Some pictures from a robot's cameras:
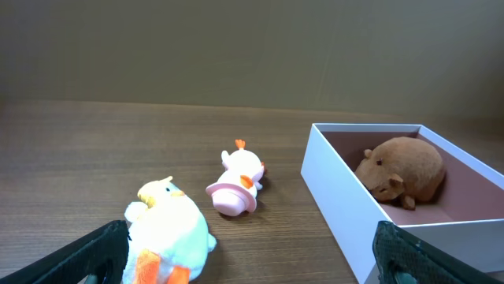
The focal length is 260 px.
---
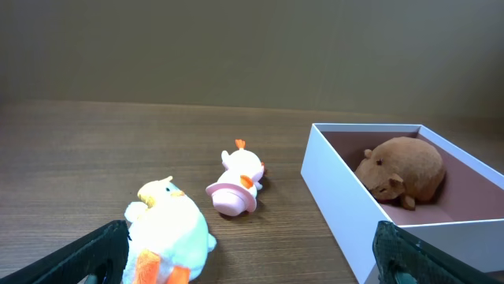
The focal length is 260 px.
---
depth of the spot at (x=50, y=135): 17.5in.
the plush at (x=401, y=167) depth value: 12.8in.
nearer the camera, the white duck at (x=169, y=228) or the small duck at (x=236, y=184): The white duck.
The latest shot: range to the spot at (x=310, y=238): 12.0in.
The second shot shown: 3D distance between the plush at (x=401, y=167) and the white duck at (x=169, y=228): 11.3in.
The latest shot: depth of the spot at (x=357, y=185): 10.1in.
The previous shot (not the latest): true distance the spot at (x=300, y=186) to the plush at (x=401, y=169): 5.5in.
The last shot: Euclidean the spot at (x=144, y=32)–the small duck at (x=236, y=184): 16.1in.
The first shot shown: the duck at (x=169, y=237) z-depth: 8.3in.
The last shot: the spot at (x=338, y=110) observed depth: 26.3in.
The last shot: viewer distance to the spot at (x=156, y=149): 17.2in.
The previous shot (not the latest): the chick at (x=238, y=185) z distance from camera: 11.7in.
